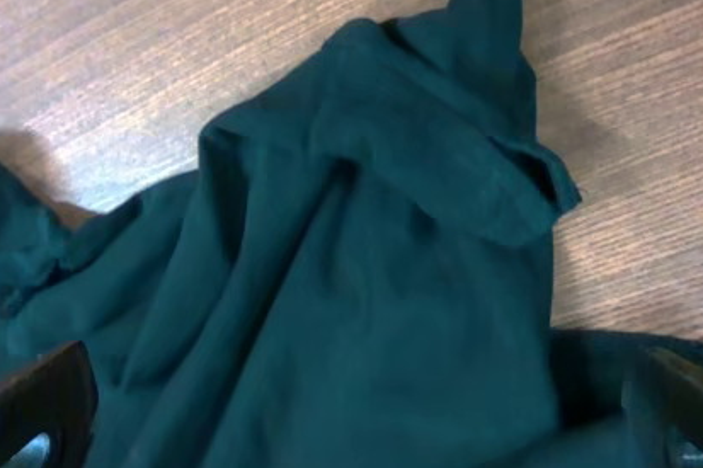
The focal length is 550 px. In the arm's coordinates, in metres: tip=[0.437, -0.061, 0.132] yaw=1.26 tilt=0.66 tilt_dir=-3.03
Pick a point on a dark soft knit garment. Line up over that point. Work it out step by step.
Dark soft knit garment: pixel (302, 300)
Going straight down, the gripper lands at: (475, 309)
Error right in the picture ~ -0.078 m
Error up in the picture ~ 0.001 m
Picture right, in the arm's axes = (cos(yaw), sin(yaw)) = (cos(1.26), sin(1.26)) = (0.306, 0.952)
Picture up, in the arm's axes = (-sin(yaw), cos(yaw)) = (-0.952, 0.306)
Move = error right * picture right + error up * picture up = -0.078 * (0.306, 0.952) + 0.001 * (-0.952, 0.306) = (-0.025, -0.074) m
New position = tip + move = (0.437, -0.061) + (-0.025, -0.074) = (0.412, -0.135) m
Length of the move = sqrt((-0.025)**2 + (-0.074)**2) = 0.078 m
Lined up before the move (within 0.02 m)? 0.078 >= 0.02, so no
